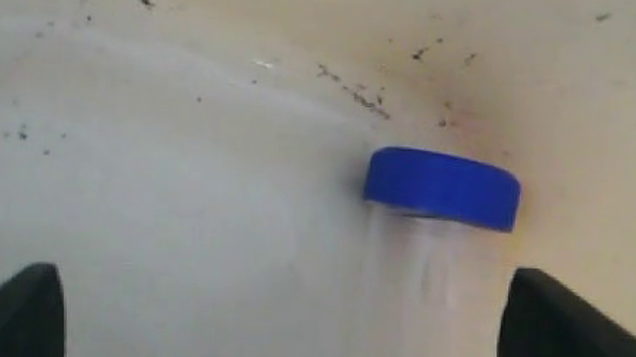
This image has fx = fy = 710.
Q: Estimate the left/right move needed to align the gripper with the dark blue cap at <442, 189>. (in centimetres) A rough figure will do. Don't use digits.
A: Three centimetres right.
